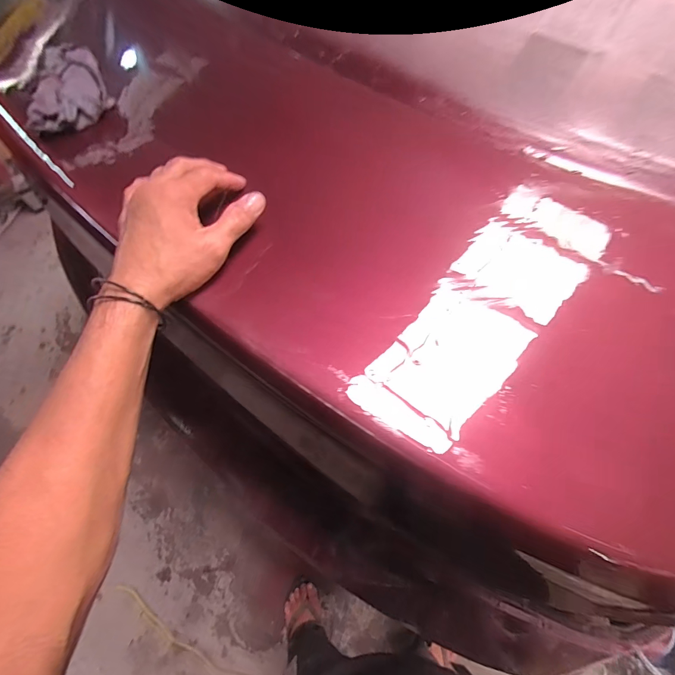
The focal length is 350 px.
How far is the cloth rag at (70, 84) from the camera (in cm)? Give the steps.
Endpoints: (70, 43), (70, 132)
Physical size ≈ 9.6 cm
Size in the image = 132 - 43 = 89 px
Distance = focal length · physical size / size in the image = 350 · 9.6 / 89 = 37.8 cm
